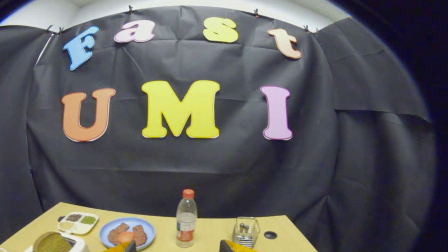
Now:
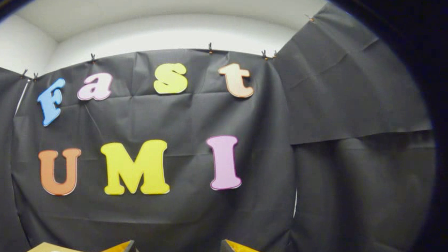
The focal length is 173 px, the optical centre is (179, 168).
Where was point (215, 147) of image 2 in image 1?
[269, 95]
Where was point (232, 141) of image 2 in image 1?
[285, 93]
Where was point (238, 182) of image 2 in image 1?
[289, 134]
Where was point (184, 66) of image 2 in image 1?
[233, 22]
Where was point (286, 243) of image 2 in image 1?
[321, 210]
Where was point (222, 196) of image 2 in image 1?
[272, 147]
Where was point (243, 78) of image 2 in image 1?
[291, 42]
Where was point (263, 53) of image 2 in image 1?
[306, 28]
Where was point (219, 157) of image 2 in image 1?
[273, 106]
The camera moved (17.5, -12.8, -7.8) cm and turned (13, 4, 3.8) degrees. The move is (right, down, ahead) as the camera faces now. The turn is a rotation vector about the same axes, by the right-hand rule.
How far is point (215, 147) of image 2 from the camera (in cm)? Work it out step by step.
Match in image 1: (269, 95)
Lens distortion: too large to triangulate
Depth ≈ 86.4 cm
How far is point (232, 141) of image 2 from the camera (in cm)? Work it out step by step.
Match in image 1: (285, 93)
Lens distortion: too large to triangulate
Depth ≈ 86.1 cm
